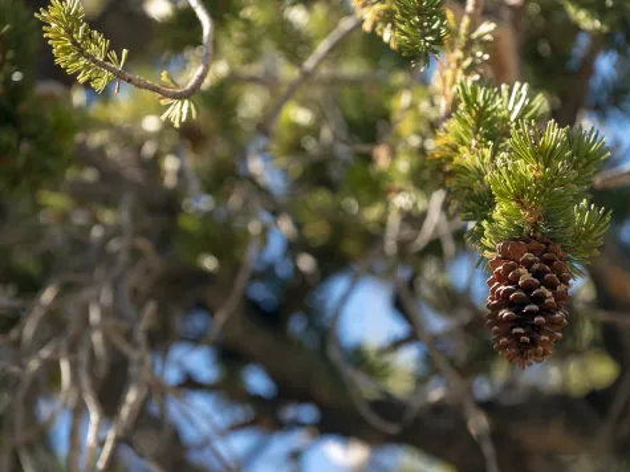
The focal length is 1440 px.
estimated depth of the bare twig located at [468, 407]:
1.40 m
measured depth of the pine cone located at [528, 298]:
0.91 m
Euclidean the bare twig located at [468, 407]–the point at [604, 436]:
0.30 m
the point at [326, 151] depth:
1.63 m
closest between the point at [604, 436] and the point at [401, 187]:
the point at [401, 187]
camera depth of the point at [301, 43]:
1.56 m
distance the pine cone located at [528, 298] to the point at [301, 43]:
0.72 m
